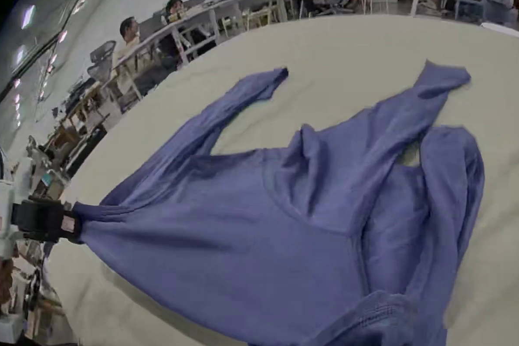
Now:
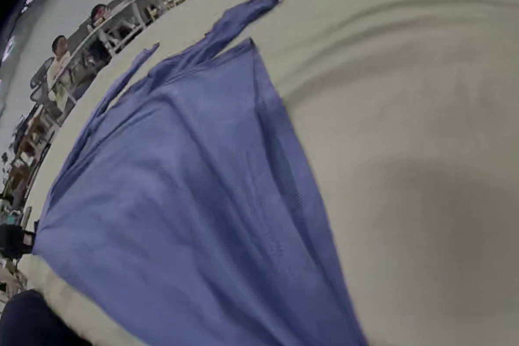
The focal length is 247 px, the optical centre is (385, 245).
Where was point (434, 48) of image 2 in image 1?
out of view
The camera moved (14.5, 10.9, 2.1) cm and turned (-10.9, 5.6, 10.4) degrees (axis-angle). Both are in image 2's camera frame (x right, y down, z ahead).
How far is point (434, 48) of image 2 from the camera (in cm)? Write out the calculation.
Same point in image 1: out of view, so can't triangulate
Estimated depth ≈ 19.7 cm
